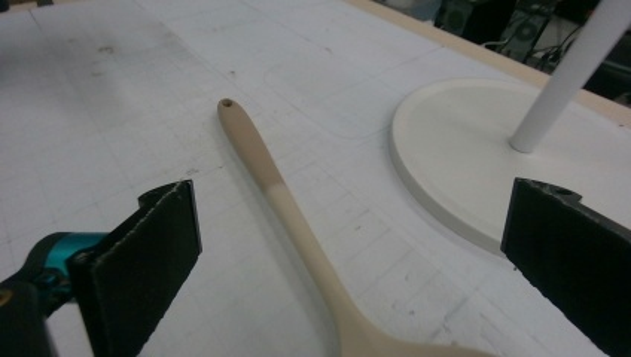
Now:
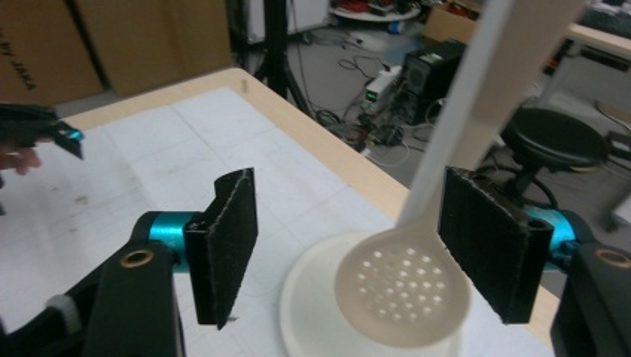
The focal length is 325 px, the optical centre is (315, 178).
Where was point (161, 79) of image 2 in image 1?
hidden
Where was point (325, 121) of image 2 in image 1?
hidden
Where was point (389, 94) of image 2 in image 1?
hidden
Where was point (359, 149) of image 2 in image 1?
hidden
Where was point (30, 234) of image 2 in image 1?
[42, 76]
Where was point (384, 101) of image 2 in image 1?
hidden
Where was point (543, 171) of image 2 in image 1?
hidden
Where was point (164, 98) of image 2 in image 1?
out of view
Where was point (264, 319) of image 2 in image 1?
[372, 159]
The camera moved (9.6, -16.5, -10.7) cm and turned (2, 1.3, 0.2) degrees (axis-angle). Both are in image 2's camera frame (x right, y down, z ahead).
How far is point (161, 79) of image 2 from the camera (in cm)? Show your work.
Same point in image 1: hidden, so can't triangulate
Depth ≈ 186.5 cm
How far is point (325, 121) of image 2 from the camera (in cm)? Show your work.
Same point in image 1: hidden, so can't triangulate
Depth ≈ 171.1 cm
